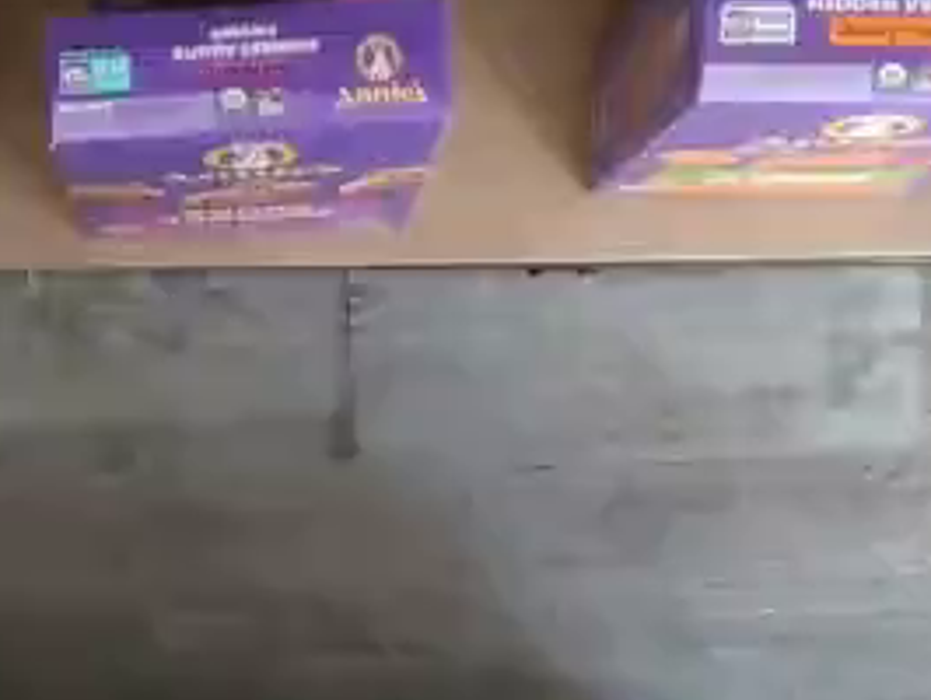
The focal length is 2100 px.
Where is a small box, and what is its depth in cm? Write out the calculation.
Location: (302, 110)
Opposite edges: (50, 121), (449, 110)
Size in pixels = √((449 - 50)² + (121 - 110)²) = 399 px
Actual size ≈ 13.6 cm
Depth = focal length · actual size / size in pixels = 2100 · 13.6 / 399 = 71.6 cm
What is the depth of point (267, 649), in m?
0.998
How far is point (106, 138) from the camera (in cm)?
72.4
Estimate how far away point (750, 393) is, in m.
0.986
